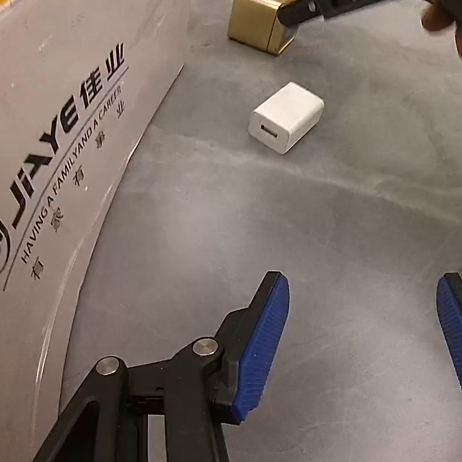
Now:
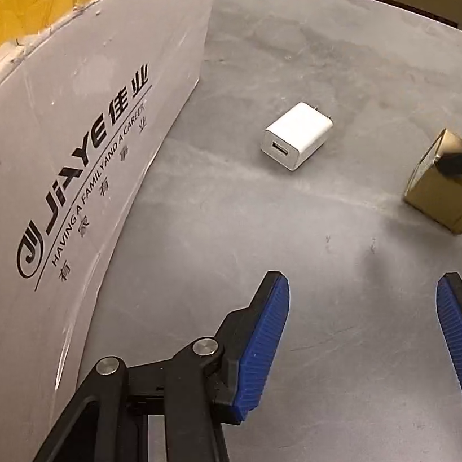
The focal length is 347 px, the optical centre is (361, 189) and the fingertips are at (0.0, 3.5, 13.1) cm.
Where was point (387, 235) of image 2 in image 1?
[385, 220]
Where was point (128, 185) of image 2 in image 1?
[108, 175]
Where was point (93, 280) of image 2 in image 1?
[71, 277]
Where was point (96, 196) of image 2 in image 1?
[70, 186]
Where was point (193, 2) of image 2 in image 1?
out of view
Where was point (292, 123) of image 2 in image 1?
[281, 104]
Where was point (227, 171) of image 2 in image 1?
[214, 157]
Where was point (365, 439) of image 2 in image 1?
[369, 439]
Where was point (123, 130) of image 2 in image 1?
[98, 114]
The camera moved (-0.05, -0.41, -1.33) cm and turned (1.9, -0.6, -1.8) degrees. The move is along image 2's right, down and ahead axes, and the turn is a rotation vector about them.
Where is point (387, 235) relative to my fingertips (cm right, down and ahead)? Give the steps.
Match in image 1: (385, 220)
Lens distortion: small
Without the rotation = (385, 220) rotated by (-1.9, 0.6, 1.8) degrees = (388, 232)
Disparity in y = 232 - 235 = -3 px, too small to triangulate
Depth by eye ≈ 22.5 cm
Right of the camera = (x - centre x) · depth / focal length = (387 - 361) · 22.5 / 347 = 1.7 cm
Down from the camera = (y - centre y) · depth / focal length = (235 - 189) · 22.5 / 347 = 3.0 cm
From the fingertips = (right, down, depth) - fingertips = (1.7, 3.0, 22.5) - (0.0, 3.5, 13.1) = (1.7, -0.5, 9.4) cm
Between the fingers? no
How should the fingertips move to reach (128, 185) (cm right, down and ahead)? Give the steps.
Match in image 1: (108, 175)
Lens distortion: too large to triangulate
Depth by eye ≈ 14.7 cm
Right of the camera ≈ -11.8 cm
Down from the camera ≈ -0.2 cm
From the fingertips = (right, down, depth) - fingertips = (-11.8, -0.2, 14.7) - (0.0, 3.5, 13.1) = (-11.8, -3.7, 1.6) cm
Between the fingers? no
